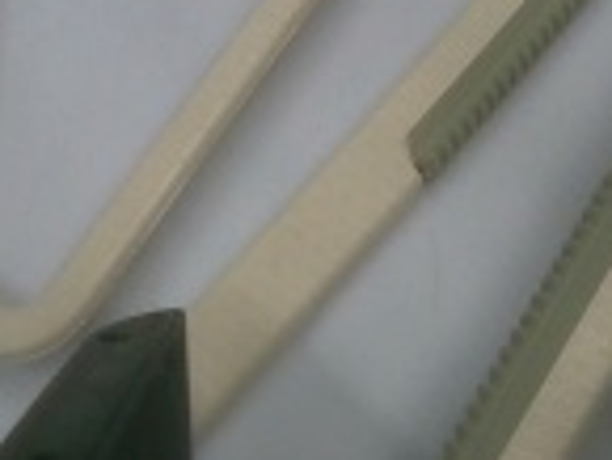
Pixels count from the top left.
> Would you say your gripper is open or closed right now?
Can't tell from this view
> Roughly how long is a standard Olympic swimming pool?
50 metres
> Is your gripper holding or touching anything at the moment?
Nothing that can be clearly seen
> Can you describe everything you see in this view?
Several long beige pieces run diagonally across a pale, greyish-white surface, and one of them bends near the left edge. Two of the pieces have dull green ribbed strips along them. A dark, blurry wedge shape juts in from the bottom left, and the whole picture is rather soft.
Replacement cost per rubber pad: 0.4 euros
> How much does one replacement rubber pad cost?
One replacement rubber pad costs 0.4 euros.
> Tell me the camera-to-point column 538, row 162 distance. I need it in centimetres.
11.9
